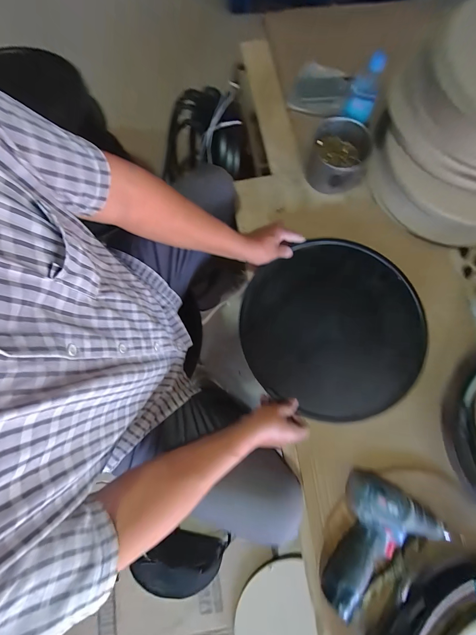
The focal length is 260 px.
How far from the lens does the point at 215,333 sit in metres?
0.979

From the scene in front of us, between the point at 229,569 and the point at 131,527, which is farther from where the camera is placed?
the point at 229,569

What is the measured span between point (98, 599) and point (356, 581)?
402 mm

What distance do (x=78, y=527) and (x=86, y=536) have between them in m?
0.014

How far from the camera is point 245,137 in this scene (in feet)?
2.237

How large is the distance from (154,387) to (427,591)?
1.953 ft

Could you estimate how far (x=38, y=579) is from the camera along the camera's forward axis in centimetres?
20.8

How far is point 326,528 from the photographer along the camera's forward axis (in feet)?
1.614

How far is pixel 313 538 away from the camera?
49.4 centimetres

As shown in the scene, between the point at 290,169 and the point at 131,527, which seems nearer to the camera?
the point at 131,527

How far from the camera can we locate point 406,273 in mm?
601

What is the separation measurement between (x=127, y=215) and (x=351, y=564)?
2.219 ft

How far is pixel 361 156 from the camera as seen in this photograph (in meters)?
0.627

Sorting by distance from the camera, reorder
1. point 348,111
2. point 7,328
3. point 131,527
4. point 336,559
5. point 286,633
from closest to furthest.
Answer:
1. point 7,328
2. point 131,527
3. point 336,559
4. point 348,111
5. point 286,633

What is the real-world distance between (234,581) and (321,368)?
79.1cm

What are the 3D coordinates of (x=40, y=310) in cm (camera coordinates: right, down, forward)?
(-17.6, -0.7, 22.9)

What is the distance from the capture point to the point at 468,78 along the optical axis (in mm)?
542

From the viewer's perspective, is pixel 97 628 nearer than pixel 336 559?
No

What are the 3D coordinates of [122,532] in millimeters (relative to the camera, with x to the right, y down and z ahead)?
(-131, 244, 291)

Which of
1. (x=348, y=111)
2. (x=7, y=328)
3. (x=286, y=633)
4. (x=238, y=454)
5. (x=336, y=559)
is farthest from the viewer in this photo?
(x=286, y=633)

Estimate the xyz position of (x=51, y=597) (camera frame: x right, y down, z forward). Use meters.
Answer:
(-0.157, 0.237, 0.218)

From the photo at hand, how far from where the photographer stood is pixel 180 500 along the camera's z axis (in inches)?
13.11

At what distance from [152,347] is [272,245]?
31.0 cm
